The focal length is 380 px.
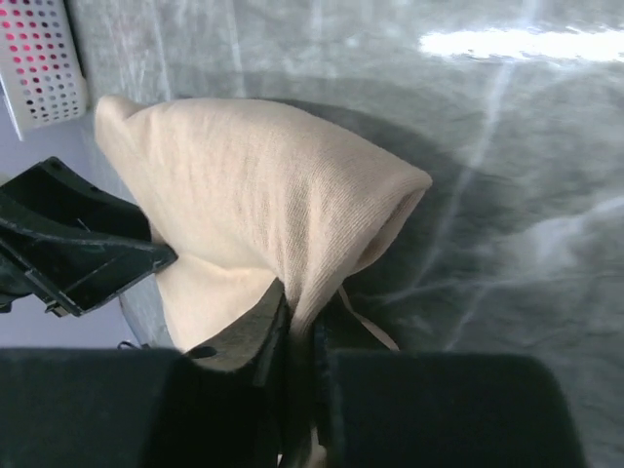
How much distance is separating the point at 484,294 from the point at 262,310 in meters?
0.065

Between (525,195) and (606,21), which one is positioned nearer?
(606,21)

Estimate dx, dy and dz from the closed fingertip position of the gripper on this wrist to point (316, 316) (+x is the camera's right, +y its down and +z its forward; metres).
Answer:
(0.004, 0.005, -0.042)

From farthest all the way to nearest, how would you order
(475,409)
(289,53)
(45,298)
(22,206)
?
1. (45,298)
2. (22,206)
3. (289,53)
4. (475,409)

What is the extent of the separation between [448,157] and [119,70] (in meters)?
0.360

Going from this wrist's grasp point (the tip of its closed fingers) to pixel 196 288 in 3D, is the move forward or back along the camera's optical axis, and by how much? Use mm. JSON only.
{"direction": "forward", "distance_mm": 87}

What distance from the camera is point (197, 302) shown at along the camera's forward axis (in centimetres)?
23.7

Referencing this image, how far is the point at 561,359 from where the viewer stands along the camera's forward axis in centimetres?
10.0

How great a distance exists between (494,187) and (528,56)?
1.27 inches

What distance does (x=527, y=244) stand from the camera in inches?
3.89

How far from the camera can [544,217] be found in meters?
0.094

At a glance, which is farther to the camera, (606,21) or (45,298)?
(45,298)

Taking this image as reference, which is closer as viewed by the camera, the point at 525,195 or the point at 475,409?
the point at 475,409

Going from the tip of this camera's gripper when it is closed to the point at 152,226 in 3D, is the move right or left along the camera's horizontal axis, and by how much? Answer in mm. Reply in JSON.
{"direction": "left", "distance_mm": 115}

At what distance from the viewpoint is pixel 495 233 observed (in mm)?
105

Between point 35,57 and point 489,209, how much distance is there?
54.0 centimetres

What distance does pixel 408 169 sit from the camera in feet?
0.350

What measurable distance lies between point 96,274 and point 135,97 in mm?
166

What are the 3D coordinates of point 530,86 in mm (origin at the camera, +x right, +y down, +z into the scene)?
(49, -34, 88)

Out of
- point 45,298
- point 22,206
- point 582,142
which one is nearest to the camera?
point 582,142

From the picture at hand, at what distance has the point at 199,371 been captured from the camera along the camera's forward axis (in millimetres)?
42

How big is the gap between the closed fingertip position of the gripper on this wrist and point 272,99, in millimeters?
83

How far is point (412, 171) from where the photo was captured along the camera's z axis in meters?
0.105

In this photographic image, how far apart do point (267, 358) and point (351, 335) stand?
19mm

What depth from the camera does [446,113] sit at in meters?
0.107

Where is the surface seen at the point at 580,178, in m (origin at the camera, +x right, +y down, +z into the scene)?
(0.059, -0.012, 0.085)

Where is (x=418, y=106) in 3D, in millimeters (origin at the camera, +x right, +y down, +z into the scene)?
(29, -37, 113)
